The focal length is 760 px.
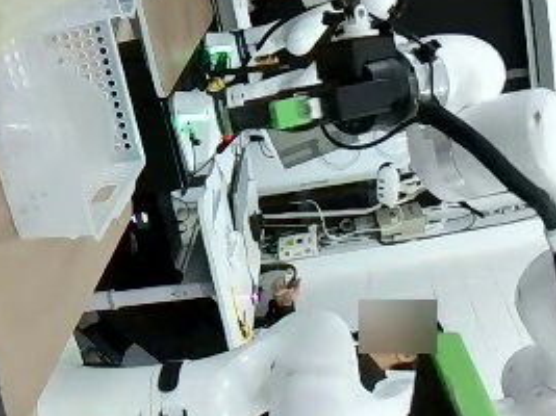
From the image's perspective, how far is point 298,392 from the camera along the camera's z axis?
842mm

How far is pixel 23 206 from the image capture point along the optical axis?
61.2 cm

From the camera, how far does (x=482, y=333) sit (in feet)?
13.28

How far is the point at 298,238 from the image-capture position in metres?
5.06

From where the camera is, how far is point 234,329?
7.077 feet

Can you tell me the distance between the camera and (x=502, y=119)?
0.70 m

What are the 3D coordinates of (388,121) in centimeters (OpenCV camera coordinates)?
(10.2, -7.8, 68.7)

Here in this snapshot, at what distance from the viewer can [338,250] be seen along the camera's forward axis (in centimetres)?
506.8

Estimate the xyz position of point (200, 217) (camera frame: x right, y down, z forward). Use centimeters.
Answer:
(-20.8, 2.7, 204.0)

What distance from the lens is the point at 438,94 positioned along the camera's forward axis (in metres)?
0.72

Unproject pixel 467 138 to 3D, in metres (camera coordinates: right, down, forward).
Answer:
(0.179, -0.063, 0.694)

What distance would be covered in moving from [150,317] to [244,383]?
1.66 meters

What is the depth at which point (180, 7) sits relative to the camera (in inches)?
84.68

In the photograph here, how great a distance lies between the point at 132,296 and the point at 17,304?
5.274ft
